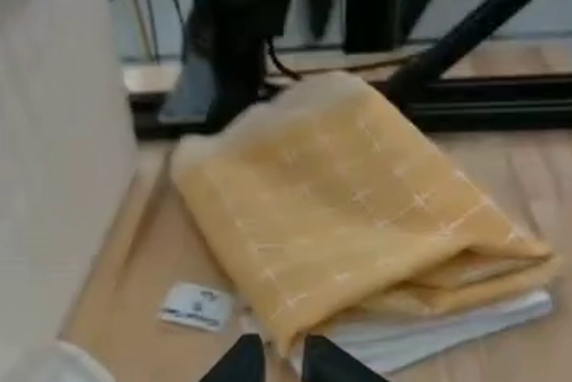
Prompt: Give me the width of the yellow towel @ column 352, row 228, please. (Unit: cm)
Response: About 19.0 centimetres, judging by the image.

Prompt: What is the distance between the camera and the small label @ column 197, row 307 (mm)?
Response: About 381 millimetres from the camera.

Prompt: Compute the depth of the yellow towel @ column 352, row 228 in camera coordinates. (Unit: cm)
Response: It's about 38.6 centimetres away.

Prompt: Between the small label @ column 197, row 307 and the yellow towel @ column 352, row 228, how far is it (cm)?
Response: ~12.8 centimetres

